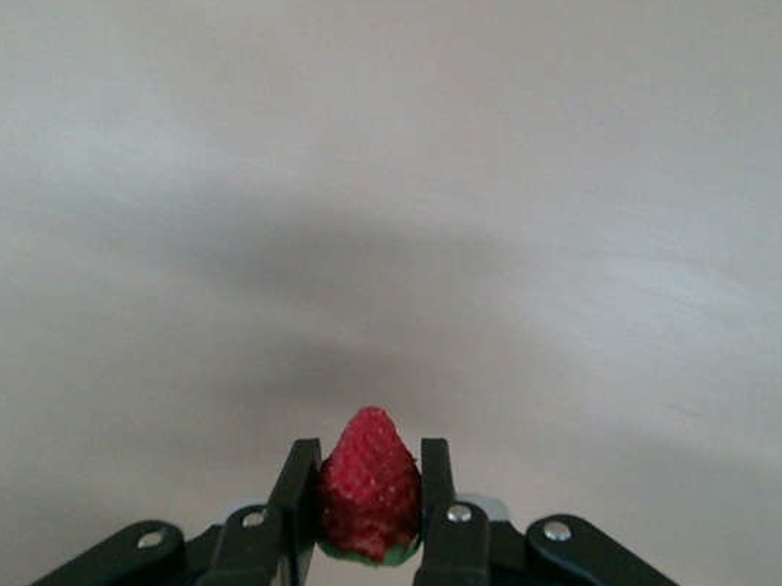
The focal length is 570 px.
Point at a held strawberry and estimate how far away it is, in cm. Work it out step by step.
Position in the image: (368, 484)
Opposite edges: (369, 408), (369, 560)
Apparent size = 560 - 408 = 152 px
Real size: about 3.8 cm
Depth = focal length * real size / apparent size = 570 * 3.8 / 152 = 14.2 cm
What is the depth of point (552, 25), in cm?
26.7
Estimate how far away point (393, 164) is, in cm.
27.7
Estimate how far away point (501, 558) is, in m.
0.108
